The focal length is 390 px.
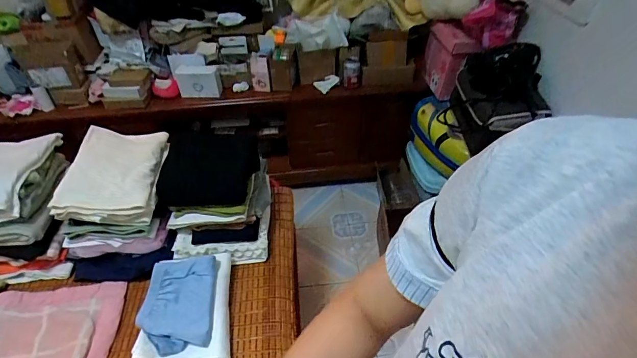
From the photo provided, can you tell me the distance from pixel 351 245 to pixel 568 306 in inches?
60.35

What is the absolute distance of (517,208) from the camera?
22.6cm

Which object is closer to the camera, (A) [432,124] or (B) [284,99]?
(A) [432,124]

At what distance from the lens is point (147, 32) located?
1.61 metres

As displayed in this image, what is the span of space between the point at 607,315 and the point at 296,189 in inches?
71.11

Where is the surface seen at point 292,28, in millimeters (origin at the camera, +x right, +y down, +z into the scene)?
(-104, -608, 1565)

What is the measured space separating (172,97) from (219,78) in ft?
0.67

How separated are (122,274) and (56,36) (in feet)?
3.48

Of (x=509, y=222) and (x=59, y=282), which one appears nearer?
(x=509, y=222)

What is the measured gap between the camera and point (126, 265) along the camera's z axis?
102.2cm

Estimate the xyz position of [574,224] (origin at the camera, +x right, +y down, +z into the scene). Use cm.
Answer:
(12.9, 2.3, 19.5)

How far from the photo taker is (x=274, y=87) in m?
1.62

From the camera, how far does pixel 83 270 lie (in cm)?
105.8

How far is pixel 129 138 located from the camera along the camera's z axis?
1.09 metres

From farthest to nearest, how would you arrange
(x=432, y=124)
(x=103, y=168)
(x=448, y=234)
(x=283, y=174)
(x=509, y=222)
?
(x=283, y=174) → (x=432, y=124) → (x=103, y=168) → (x=448, y=234) → (x=509, y=222)

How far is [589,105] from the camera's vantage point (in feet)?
3.73

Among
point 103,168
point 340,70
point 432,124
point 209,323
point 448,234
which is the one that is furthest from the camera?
point 340,70

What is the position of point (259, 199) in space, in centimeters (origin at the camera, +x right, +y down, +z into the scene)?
(-16.4, 5.6, 108.0)

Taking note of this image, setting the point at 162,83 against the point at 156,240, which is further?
the point at 162,83

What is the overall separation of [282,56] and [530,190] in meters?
1.44

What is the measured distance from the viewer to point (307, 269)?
1590 millimetres

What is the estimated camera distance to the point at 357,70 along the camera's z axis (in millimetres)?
1577

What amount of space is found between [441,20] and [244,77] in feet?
2.58
